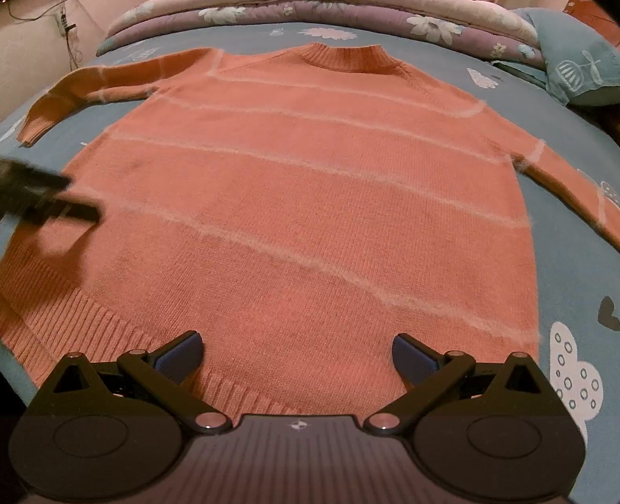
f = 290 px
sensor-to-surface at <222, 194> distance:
21cm
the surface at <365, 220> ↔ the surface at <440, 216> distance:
6cm
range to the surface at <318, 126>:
27cm
